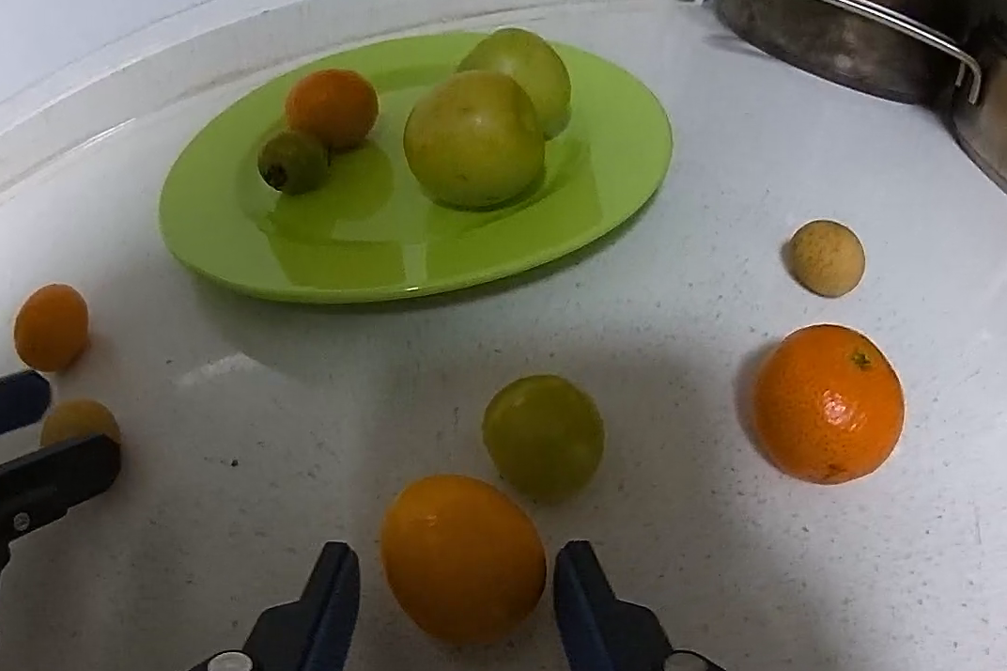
Input: Which side edge of the frame is the small tan fruit at pixel [828, 257] closest to: left or right?
Output: right
Input: Someone told to hand over the left one of the round green fruit at pixel [543, 436] and the small tan fruit at pixel [828, 257], as seen in this photo, gives the round green fruit at pixel [543, 436]. Was that wrong?
Output: no
